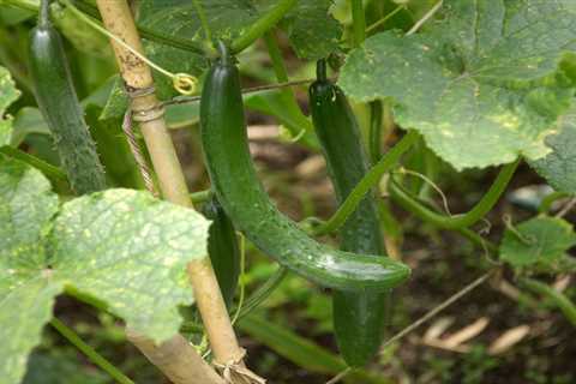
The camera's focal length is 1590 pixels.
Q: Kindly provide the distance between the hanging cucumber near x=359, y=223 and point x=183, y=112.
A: That's roughly 33.2 cm.
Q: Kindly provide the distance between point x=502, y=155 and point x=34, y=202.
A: That's roughly 27.8 cm.
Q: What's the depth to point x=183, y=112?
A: About 141.0 cm.
